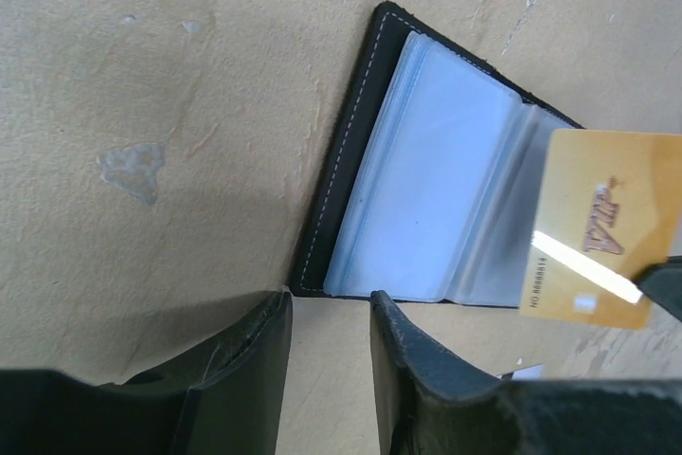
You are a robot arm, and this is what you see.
Operator: From the camera's perspective, should a hand pushing the orange-gold card seen at x=617, y=177 sideways away from the gripper start on its left or right side?
[A] left
[B] right
Robot: A
Operator: Should someone behind the camera, looking the same way, grab the orange-gold card seen at x=617, y=177 with their right or left hand to avoid reaching across their body?
[A] left
[B] right
Robot: B
